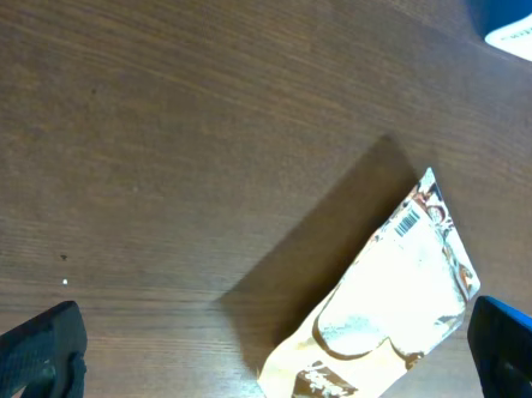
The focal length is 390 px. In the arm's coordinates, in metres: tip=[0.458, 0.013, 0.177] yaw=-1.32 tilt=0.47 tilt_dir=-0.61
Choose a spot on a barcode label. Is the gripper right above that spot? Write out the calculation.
Barcode label: pixel (411, 218)
Going straight down, the gripper lands at: (180, 190)
Offset right in the picture: about 0.182 m
Offset up in the picture: about -0.030 m
Picture right, in the arm's axes = (cos(yaw), sin(yaw)) = (cos(-1.32), sin(-1.32)) = (0.248, -0.969)
Picture up, in the arm's axes = (-sin(yaw), cos(yaw)) = (0.969, 0.248)
Move = offset right * picture right + offset up * picture up = 0.182 * (0.248, -0.969) + (-0.030) * (0.969, 0.248) = (0.016, -0.184) m
New position = tip + move = (0.458, 0.013) + (0.016, -0.184) = (0.474, -0.171) m
Distance to move = sqrt(0.016^2 + (-0.184)^2) = 0.185 m
Lined up (within 0.02 m)? 0.185 >= 0.02, so no
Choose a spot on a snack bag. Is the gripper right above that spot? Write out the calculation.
Snack bag: pixel (392, 309)
Going straight down, the gripper lands at: (180, 190)
Offset right in the picture: about 0.164 m
Offset up in the picture: about -0.105 m
Picture right, in the arm's axes = (cos(yaw), sin(yaw)) = (cos(-1.32), sin(-1.32)) = (0.248, -0.969)
Picture up, in the arm's axes = (-sin(yaw), cos(yaw)) = (0.969, 0.248)
Move = offset right * picture right + offset up * picture up = 0.164 * (0.248, -0.969) + (-0.105) * (0.969, 0.248) = (-0.061, -0.185) m
New position = tip + move = (0.458, 0.013) + (-0.061, -0.185) = (0.397, -0.172) m
Distance to move = sqrt((-0.061)^2 + (-0.185)^2) = 0.195 m
Lined up (within 0.02 m)? 0.195 >= 0.02, so no
